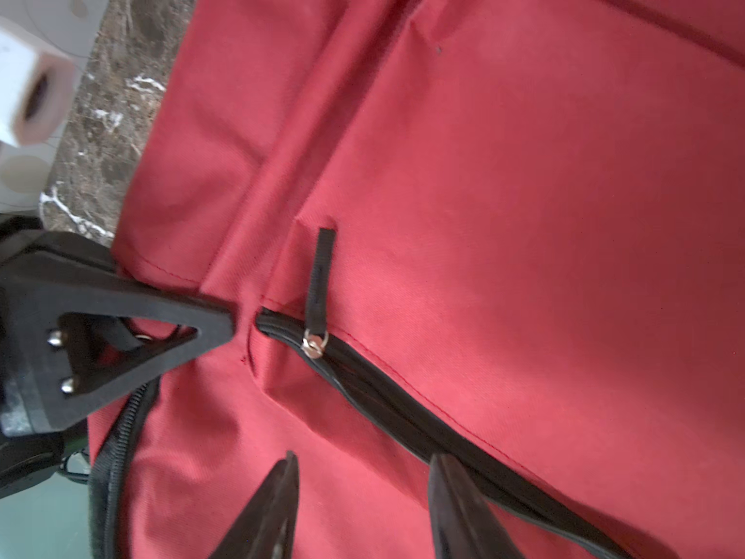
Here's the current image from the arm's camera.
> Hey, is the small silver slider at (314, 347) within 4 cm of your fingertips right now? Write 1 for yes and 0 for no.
0
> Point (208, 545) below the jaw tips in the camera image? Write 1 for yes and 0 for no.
1.
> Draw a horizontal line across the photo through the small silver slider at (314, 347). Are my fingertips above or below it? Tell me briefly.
The fingertips appear below the small silver slider at (314, 347) in the photo.
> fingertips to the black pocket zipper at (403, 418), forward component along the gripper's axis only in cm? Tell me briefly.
4.3 cm.
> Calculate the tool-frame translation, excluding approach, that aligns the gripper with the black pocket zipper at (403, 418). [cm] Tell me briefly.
The gripper should go 1.7 cm right and 2.3 cm down.
